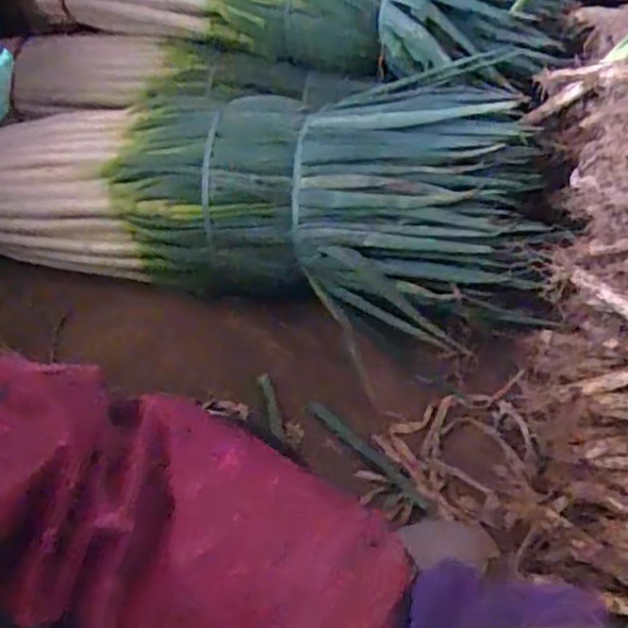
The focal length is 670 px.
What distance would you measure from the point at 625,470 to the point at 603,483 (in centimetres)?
3.2

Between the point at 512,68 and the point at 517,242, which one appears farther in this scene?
the point at 512,68

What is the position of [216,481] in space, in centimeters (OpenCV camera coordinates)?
(-4.9, 8.5, 33.9)

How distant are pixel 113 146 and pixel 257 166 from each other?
0.880 feet

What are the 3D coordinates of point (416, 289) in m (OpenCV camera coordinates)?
(0.142, -0.033, 0.939)

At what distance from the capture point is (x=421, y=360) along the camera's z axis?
101.2 cm

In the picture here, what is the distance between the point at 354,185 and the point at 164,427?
0.66m

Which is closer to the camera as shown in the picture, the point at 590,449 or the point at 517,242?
the point at 590,449

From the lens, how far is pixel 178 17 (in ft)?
4.09

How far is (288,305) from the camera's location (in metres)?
1.02

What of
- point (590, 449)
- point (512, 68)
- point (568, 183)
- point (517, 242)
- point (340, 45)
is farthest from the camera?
point (340, 45)

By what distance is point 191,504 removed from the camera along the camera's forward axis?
320 mm

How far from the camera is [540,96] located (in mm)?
1045

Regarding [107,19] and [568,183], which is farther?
[107,19]

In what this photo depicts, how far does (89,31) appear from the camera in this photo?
1290 mm

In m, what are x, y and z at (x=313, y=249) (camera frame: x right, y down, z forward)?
(-0.001, -0.091, 0.951)

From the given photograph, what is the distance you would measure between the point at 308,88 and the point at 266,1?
0.16 m

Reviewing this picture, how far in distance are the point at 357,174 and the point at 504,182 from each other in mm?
210

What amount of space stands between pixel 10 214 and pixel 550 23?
924mm

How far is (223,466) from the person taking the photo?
348 millimetres

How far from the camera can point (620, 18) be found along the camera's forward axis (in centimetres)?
111.0

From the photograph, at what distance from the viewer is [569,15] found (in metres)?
1.13

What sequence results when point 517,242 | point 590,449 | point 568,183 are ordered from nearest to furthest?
point 590,449
point 517,242
point 568,183
